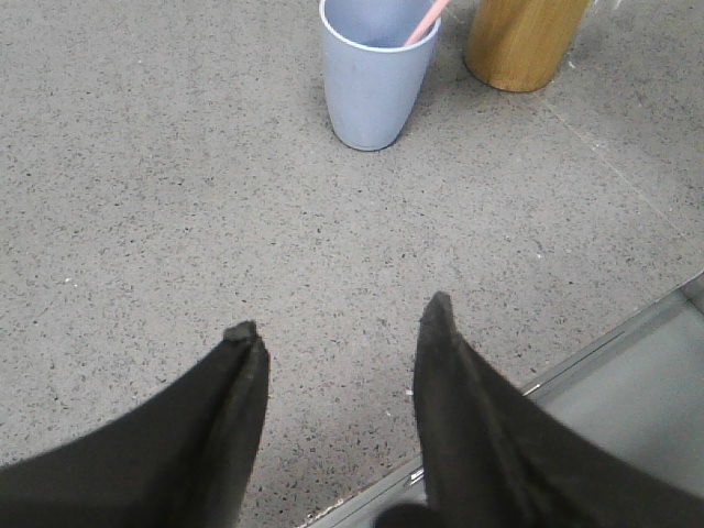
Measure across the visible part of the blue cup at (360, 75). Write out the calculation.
Real size ~ 6.7 cm
Opposite edges: (323, 75), (424, 75)
Size in pixels = 424 - 323 = 101 px
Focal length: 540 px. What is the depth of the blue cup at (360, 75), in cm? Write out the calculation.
Depth = focal length * real size / size in pixels = 540 * 6.7 / 101 = 35.8 cm
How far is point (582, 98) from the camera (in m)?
0.47
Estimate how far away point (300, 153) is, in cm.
41.6
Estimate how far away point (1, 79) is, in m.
0.44
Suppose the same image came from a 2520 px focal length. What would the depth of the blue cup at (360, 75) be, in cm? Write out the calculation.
Depth = focal length * real size / size in pixels = 2520 * 6.7 / 101 = 167.2 cm
